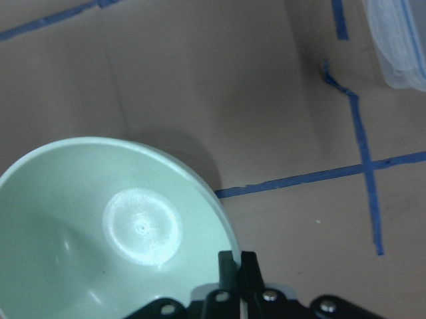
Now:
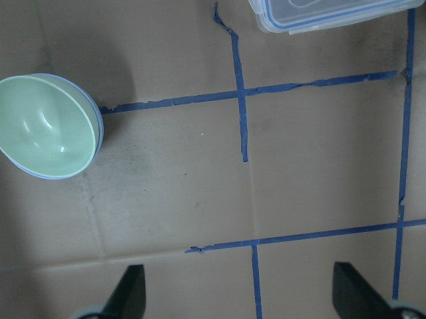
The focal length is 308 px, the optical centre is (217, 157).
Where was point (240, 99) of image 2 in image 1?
[367, 174]
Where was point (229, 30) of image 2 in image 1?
[346, 91]
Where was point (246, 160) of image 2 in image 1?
[381, 253]
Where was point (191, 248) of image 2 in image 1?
out of view
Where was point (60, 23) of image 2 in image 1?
[145, 106]
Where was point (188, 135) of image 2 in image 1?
[299, 223]
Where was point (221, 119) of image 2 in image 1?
[343, 201]
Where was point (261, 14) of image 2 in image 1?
[408, 71]
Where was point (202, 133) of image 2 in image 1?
[318, 221]
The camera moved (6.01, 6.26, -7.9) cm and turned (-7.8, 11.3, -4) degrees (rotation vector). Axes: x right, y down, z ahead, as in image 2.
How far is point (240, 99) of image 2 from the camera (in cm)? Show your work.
In image 1: (367, 174)
Lens distortion: small
Without the rotation = (367, 174) rotated by (7.8, -11.3, 4) degrees = (298, 140)
Disparity in x = 298 - 240 = 58 px
Pixels from centre = 298 - 217 = 81 px
Depth = (focal length * move right - pixels from centre * move ahead) / disparity = (308 * 6.01 - 81 * (-7.9)) / 58 = (1851.08 - (-639.9)) / 58 = 2490.98 / 58 = 42.9 cm
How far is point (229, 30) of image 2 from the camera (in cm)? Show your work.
In image 1: (346, 91)
Lens distortion: small
Without the rotation = (346, 91) rotated by (7.8, -11.3, 4) degrees = (288, 58)
Disparity in x = 288 - 229 = 59 px
Pixels from centre = 288 - 217 = 71 px
Depth = (focal length * move right - pixels from centre * move ahead) / disparity = (308 * 6.01 - 71 * (-7.9)) / 59 = (1851.08 - (-560.9)) / 59 = 2411.98 / 59 = 40.9 cm
